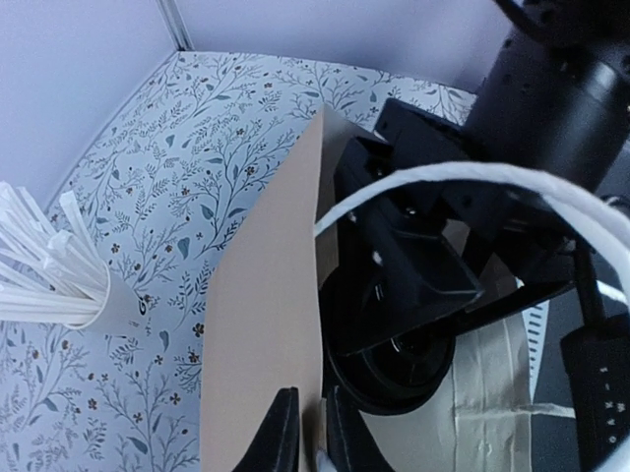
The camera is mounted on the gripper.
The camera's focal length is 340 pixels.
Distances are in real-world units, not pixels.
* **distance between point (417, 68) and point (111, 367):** 74.3 cm.
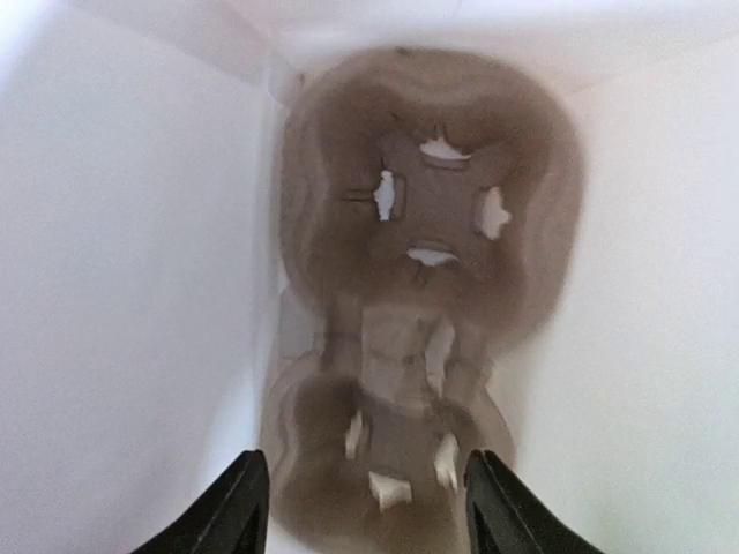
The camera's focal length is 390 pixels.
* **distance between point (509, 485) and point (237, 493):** 5.8 cm.
